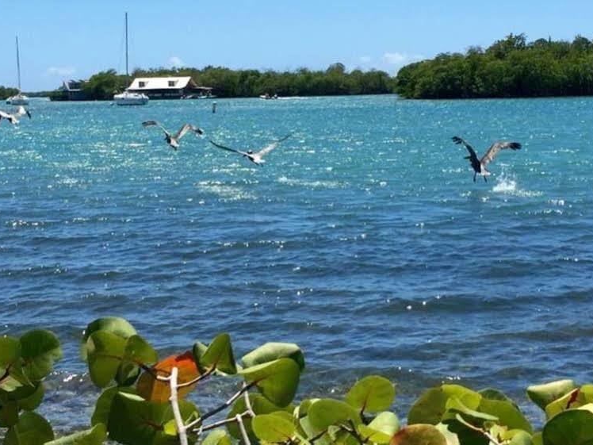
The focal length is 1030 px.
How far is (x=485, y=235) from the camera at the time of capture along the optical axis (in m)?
19.7

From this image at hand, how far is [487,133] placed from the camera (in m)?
63.8

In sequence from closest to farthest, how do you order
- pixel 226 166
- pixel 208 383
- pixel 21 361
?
1. pixel 21 361
2. pixel 208 383
3. pixel 226 166

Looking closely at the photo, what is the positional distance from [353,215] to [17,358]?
21304 mm

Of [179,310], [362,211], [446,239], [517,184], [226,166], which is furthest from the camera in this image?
[226,166]

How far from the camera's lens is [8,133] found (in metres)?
76.4

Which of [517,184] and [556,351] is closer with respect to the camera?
[556,351]

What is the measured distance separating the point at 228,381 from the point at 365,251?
328 inches

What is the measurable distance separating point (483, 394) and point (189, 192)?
27.7 m

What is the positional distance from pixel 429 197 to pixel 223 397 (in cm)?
1845

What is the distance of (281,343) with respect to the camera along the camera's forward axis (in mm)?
1790

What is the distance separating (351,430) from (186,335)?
35.5 ft

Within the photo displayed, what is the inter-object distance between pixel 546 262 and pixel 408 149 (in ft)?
106

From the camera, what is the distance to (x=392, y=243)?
747 inches

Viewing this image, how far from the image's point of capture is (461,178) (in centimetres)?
3255

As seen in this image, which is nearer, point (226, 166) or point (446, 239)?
point (446, 239)

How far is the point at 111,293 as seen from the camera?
49.1 ft

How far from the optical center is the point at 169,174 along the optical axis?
1400 inches

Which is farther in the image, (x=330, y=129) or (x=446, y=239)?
(x=330, y=129)

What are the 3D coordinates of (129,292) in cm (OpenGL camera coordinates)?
(-245, -103, -1502)

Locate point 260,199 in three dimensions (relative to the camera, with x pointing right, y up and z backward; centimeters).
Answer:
(-94, 60, -2681)

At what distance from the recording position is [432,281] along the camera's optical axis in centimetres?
1522

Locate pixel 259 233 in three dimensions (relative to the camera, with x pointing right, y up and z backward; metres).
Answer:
(-0.73, -0.22, -20.41)
